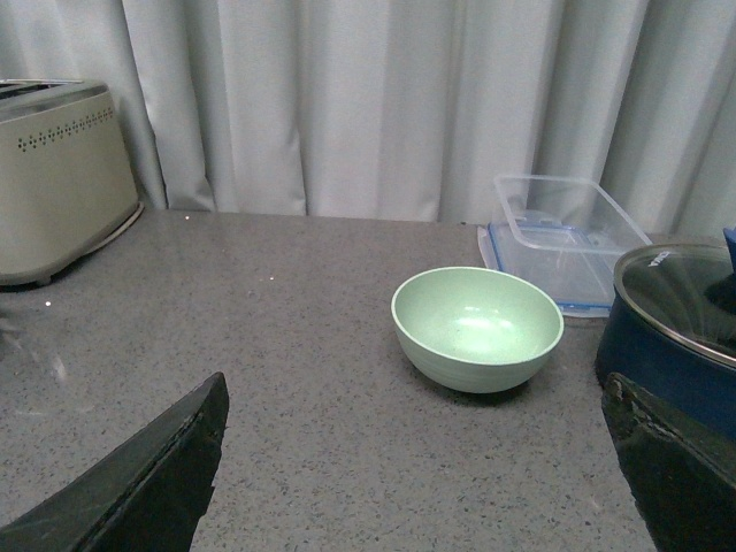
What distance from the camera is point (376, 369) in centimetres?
39.5

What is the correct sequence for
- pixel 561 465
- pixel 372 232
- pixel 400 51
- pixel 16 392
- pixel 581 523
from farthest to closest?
1. pixel 372 232
2. pixel 400 51
3. pixel 16 392
4. pixel 561 465
5. pixel 581 523

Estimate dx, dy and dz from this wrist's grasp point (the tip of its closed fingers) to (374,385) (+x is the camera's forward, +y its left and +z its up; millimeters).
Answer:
(278, 3, -64)

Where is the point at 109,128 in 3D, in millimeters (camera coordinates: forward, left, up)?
(607, 346, 205)

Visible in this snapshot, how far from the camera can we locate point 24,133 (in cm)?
46.9

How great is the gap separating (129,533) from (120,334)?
43.0cm

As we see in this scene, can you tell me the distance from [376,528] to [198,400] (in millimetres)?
227

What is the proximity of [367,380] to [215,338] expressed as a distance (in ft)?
0.510

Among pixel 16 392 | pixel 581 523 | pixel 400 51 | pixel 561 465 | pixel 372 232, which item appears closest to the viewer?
pixel 581 523

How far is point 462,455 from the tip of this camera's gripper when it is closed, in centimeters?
24.8

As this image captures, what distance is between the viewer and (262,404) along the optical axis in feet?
1.185

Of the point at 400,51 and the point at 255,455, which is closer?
the point at 255,455

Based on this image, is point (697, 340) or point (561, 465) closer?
point (697, 340)

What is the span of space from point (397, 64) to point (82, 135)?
15.54 inches

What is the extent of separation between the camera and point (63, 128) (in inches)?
20.57

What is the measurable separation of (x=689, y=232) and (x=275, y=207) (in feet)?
2.041

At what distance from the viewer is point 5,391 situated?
37.6 centimetres

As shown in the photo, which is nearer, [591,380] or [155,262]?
[591,380]

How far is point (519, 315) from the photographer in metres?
0.409

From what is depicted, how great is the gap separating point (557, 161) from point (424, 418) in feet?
1.517

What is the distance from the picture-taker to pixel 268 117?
60.8 cm

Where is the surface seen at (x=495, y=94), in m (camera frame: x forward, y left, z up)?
(0.584, -0.162, 0.239)

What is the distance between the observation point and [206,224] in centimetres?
67.4

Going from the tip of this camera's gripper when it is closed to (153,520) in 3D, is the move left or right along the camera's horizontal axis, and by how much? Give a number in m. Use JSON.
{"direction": "left", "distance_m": 0.042}

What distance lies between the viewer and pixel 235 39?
1.821ft

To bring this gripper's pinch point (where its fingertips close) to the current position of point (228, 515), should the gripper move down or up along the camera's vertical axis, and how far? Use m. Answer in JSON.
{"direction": "down", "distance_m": 0.122}

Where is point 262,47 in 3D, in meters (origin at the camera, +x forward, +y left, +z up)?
(0.559, 0.130, 0.288)
